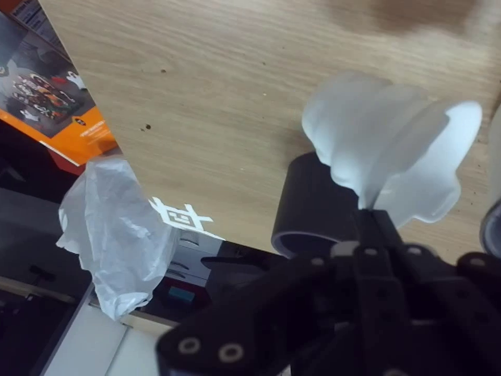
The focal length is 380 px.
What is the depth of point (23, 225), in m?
2.778
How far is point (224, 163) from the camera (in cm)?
40.7
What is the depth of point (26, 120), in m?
0.719
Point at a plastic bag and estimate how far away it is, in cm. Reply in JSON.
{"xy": [119, 236], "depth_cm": 72.1}
